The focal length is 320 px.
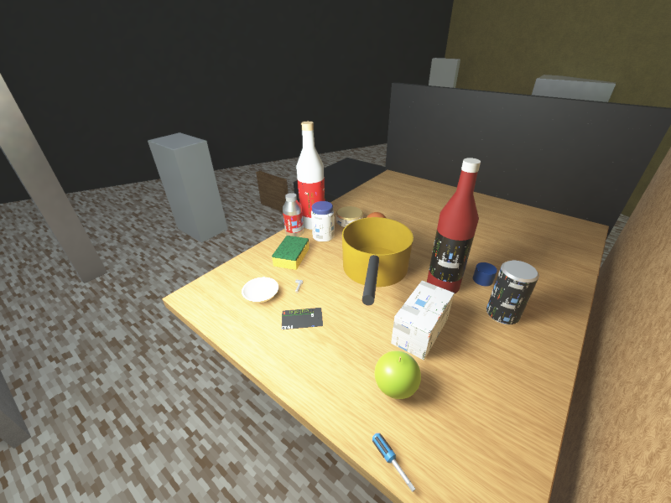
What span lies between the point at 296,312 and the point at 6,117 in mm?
1971

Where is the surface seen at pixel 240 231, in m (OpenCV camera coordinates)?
(-0.786, -0.163, 2.675)

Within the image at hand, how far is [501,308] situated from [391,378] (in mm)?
296

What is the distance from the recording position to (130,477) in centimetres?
123.0

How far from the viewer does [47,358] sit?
5.507ft

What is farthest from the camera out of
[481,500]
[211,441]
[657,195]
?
[211,441]

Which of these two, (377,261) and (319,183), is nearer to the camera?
(377,261)

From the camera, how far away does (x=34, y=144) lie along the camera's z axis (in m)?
1.730

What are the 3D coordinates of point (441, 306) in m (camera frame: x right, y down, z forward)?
(0.199, 0.103, 0.606)

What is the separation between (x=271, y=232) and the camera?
8.717ft

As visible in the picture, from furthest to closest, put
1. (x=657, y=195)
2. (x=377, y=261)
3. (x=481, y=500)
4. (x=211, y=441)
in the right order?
(x=211, y=441) > (x=657, y=195) > (x=377, y=261) > (x=481, y=500)

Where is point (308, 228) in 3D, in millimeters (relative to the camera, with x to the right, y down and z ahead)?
(-83, -70, 987)

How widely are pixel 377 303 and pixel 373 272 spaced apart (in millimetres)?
114

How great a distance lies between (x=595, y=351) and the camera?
67.7 centimetres

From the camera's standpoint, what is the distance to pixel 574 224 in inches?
38.89

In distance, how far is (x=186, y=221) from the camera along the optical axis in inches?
99.92

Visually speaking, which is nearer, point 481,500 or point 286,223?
point 481,500

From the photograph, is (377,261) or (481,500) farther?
(377,261)

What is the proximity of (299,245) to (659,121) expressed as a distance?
37.65 inches

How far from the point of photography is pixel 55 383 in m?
1.559

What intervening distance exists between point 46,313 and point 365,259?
2.197 meters

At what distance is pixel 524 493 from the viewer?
0.429 metres

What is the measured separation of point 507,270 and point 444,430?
31.2 centimetres
